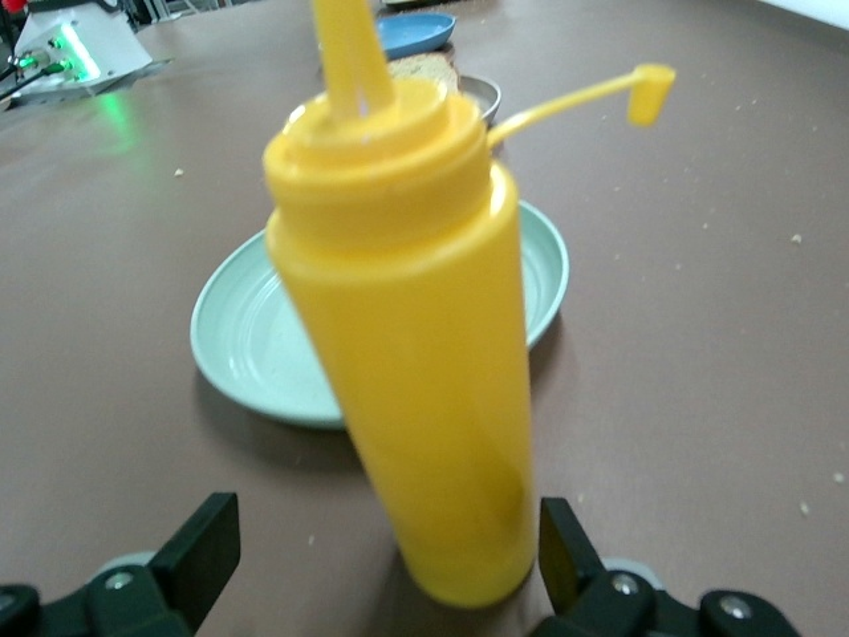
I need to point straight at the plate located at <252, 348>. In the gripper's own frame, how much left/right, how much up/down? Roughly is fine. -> 8cm left; 3cm up
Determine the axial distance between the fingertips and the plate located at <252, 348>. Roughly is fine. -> 11cm
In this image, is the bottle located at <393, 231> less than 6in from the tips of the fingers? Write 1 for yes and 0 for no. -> 1
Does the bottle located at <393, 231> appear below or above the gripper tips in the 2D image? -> above
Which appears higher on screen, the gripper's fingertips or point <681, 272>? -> point <681, 272>
